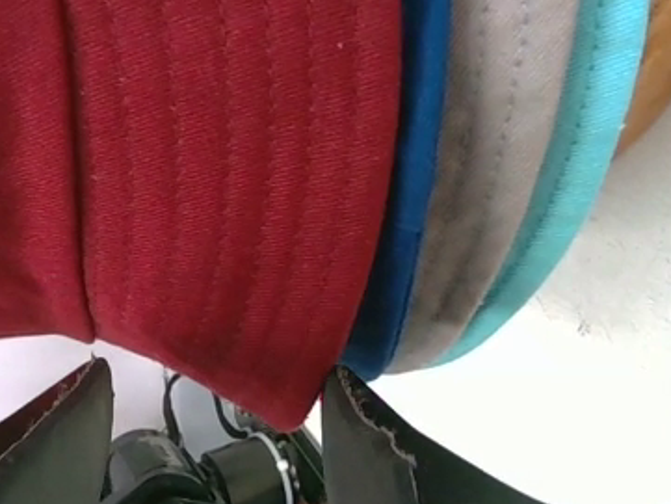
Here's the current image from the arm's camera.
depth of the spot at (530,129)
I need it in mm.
Roughly 132 millimetres from the viewpoint.
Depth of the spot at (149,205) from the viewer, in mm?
122 millimetres, roughly.
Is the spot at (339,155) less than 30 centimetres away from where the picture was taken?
Yep
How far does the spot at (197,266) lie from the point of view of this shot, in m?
That's 0.129 metres.
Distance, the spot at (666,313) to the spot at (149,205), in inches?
It comes to 7.0 inches.
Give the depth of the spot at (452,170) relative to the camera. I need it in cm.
13.8 centimetres or so.
